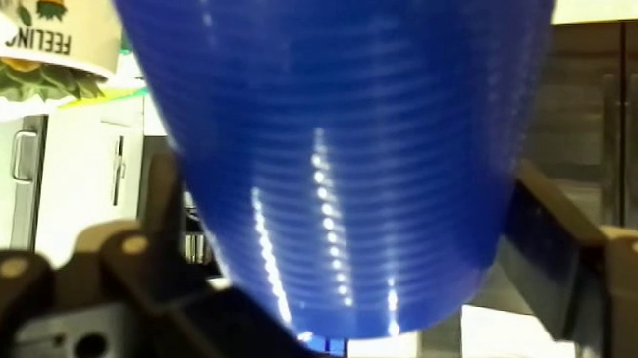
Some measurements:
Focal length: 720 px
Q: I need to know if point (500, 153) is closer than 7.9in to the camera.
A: Yes
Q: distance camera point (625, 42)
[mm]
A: Point (625, 42) sits about 2671mm away.
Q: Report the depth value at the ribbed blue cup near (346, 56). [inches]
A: Around 4in.
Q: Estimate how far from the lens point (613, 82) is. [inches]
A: Roughly 107in.
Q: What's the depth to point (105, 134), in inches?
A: I'd estimate 190in.
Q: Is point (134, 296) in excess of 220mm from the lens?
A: No
